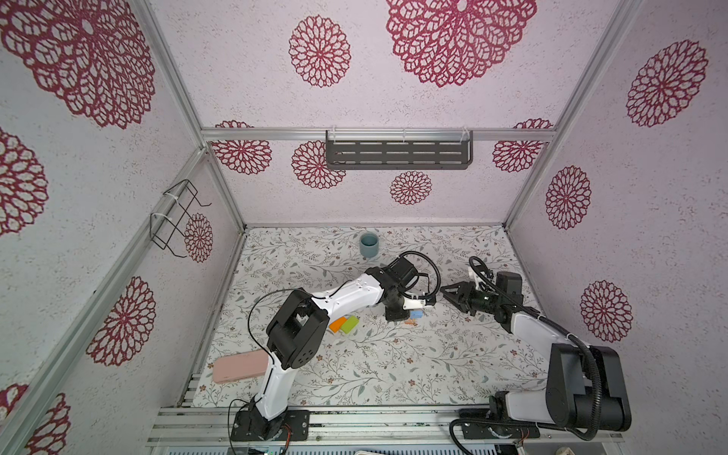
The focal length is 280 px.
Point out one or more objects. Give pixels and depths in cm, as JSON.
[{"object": "green rectangular block", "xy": [351, 322], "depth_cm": 95.3}, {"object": "teal cup", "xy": [369, 245], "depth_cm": 109.2}, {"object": "black wire rack", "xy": [165, 225], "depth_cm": 76.3}]
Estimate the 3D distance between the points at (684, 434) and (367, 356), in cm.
72.8
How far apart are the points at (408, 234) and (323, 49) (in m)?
0.71
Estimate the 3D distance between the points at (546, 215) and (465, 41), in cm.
65.4
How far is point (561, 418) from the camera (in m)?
0.45
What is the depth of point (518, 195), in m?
1.16
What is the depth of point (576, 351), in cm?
45.8
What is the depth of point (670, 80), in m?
0.62
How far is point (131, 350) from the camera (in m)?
0.69
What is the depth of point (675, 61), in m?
0.61
